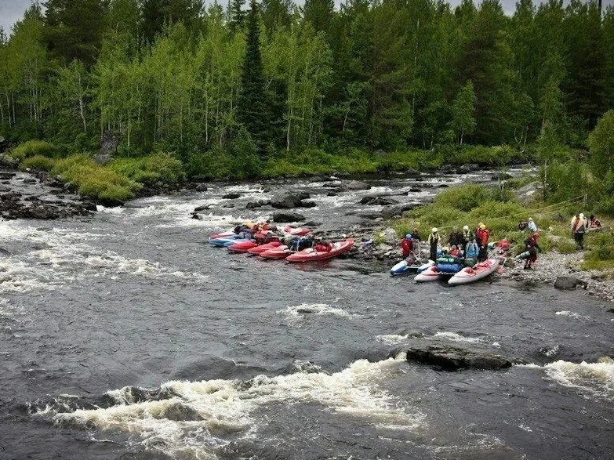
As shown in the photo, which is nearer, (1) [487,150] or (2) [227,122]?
(2) [227,122]

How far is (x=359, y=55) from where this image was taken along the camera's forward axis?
223 ft

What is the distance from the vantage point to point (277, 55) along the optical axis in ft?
214

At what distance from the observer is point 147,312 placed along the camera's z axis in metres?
22.5

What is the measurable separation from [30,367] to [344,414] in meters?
8.80

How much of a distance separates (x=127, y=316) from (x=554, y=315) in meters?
14.7

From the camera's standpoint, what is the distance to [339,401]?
16.0m

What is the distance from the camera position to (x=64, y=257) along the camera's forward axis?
2903 centimetres

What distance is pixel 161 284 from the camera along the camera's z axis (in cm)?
2588

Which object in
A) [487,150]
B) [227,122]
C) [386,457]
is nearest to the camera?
[386,457]

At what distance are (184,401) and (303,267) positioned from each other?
46.5 ft

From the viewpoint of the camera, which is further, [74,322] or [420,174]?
[420,174]

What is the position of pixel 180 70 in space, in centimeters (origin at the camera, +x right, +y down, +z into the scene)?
(-1223, -1541, 6177)

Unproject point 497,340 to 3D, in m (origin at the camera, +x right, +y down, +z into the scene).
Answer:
(5.91, 3.43, 20.09)

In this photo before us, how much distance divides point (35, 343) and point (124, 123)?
48234 mm

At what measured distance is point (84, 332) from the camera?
20.4 m

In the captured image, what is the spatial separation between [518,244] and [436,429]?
16991 millimetres

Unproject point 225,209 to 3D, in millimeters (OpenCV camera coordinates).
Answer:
(-5542, -1386, 43402)

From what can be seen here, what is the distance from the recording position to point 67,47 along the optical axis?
258 ft

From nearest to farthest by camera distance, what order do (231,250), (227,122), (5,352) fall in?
(5,352) < (231,250) < (227,122)

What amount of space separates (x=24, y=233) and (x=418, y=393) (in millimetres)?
24543

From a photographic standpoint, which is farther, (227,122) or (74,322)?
(227,122)

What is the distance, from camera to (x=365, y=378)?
57.1 feet
